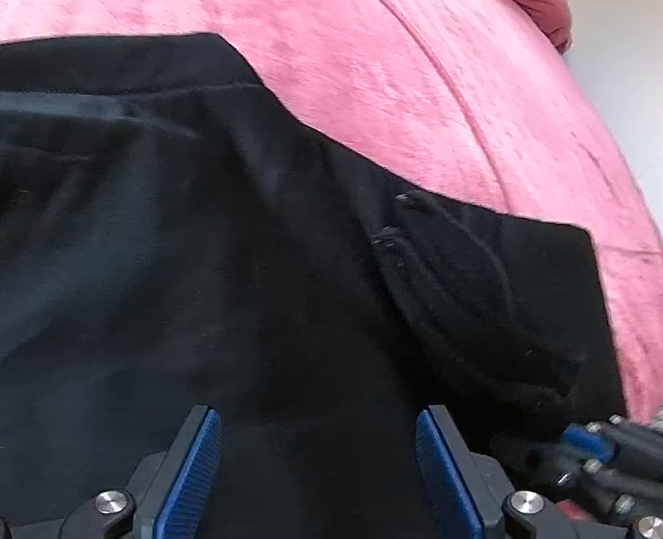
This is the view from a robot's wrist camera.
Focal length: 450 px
Question: Compute the depth of pixel 48,434 in camera coordinates.
Answer: Approximately 11.7 centimetres.

Question: how far away is pixel 161,354 from the camera in this shot
Answer: Approximately 15.3 centimetres.

Question: Has pixel 27,322 got more than 30 centimetres of space between it and the camera?
Answer: No.

Question: distance camera pixel 51,201
Answer: Approximately 14.5 centimetres.

Question: What's the range from the camera to pixel 164,487?
Answer: Approximately 7.8 centimetres.

Question: Not the pixel distance, the real one: how far is pixel 48,434 from pixel 291,447?
Answer: Approximately 9.4 centimetres.

Question: Please report the distance between the lens and pixel 324,228.
Answer: Approximately 21.6 centimetres.

